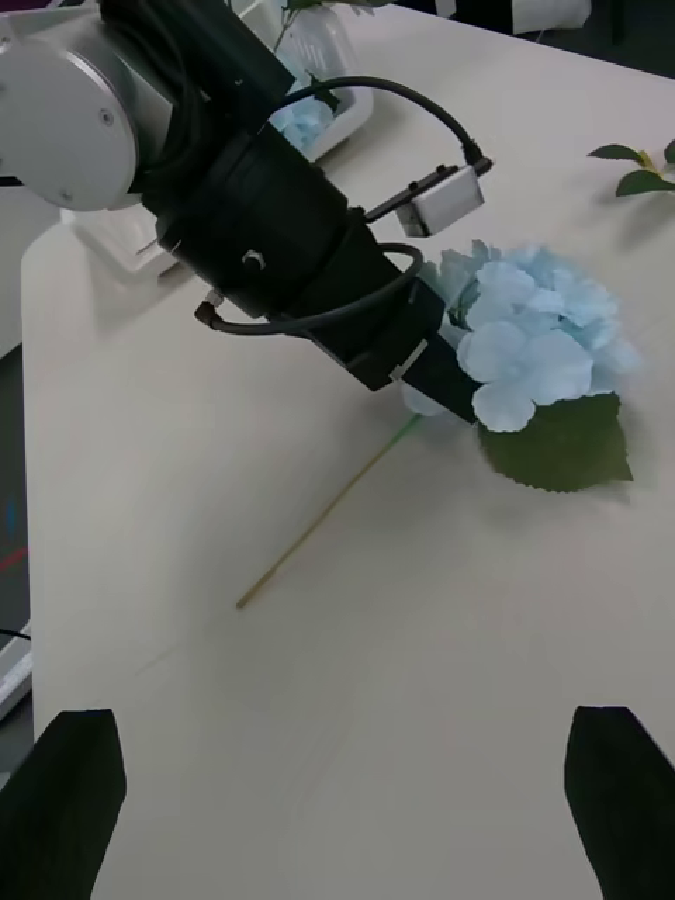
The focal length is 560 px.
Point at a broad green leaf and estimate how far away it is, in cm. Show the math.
Position in the image: (587, 442)
Endpoints: (488, 460), (623, 436)
Span in pixels = √((623 - 488)² + (460 - 436)²) = 137 px
Real span ≈ 8.1 cm
Depth = focal length · real span / span in pixels = 560 · 8.1 / 137 = 33.1 cm
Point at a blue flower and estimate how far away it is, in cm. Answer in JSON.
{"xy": [526, 329], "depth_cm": 28.8}
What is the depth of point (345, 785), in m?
0.300
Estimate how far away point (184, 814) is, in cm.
33.1
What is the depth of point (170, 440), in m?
0.519
